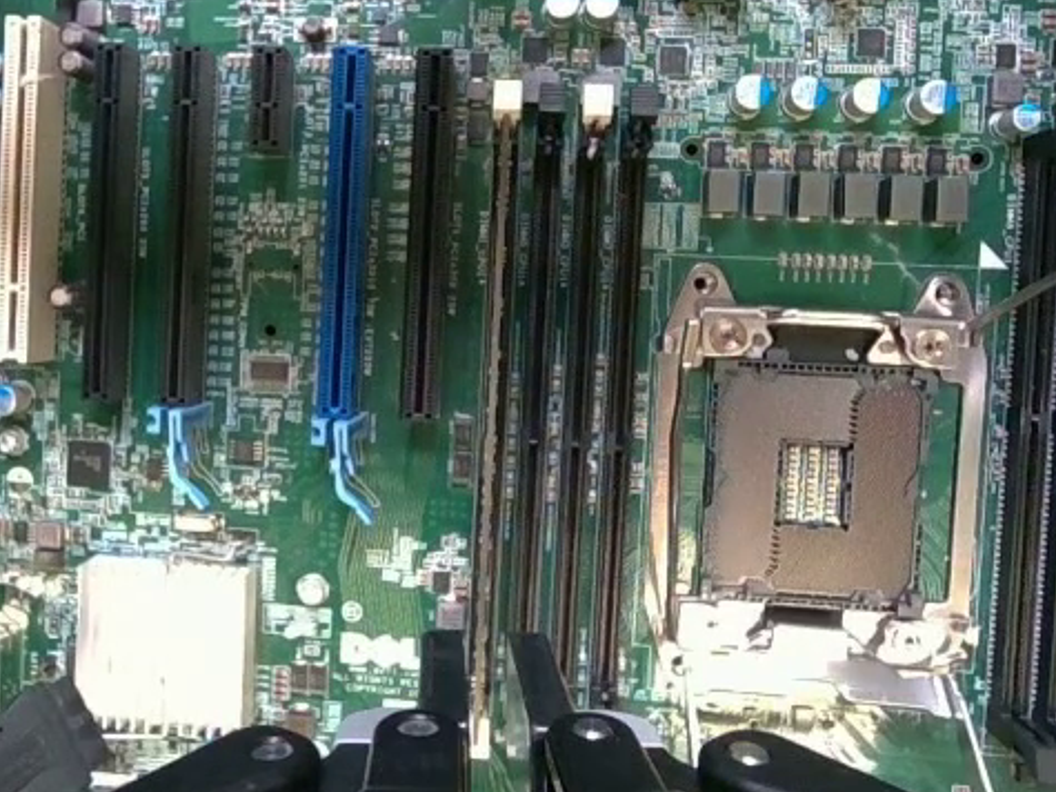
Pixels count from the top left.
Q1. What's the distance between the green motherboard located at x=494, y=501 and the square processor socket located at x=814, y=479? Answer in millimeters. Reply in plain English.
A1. distance from the green motherboard located at x=494, y=501 to the square processor socket located at x=814, y=479 is roughly 78 millimeters

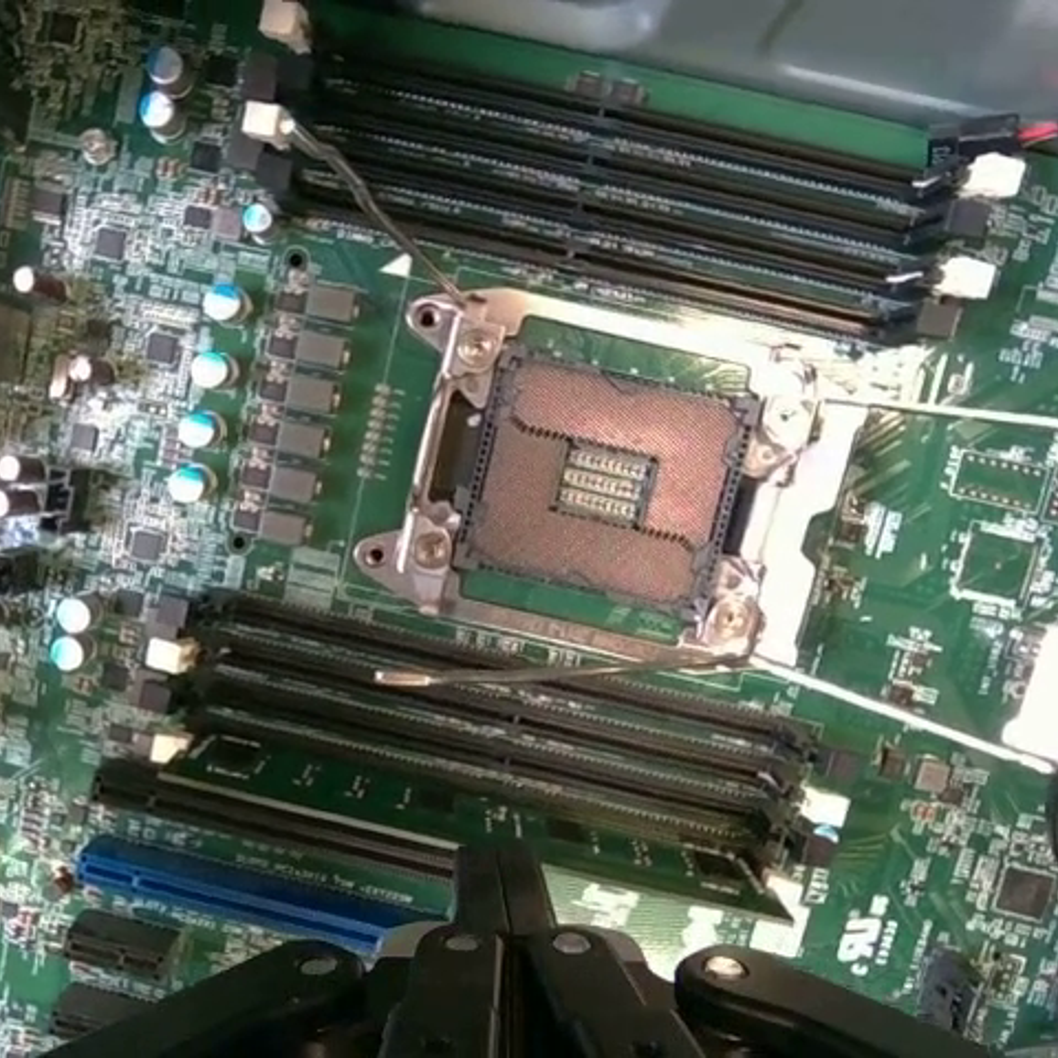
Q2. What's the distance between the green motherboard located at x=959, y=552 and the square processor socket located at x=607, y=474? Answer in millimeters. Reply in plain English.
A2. distance from the green motherboard located at x=959, y=552 to the square processor socket located at x=607, y=474 is roughly 83 millimeters

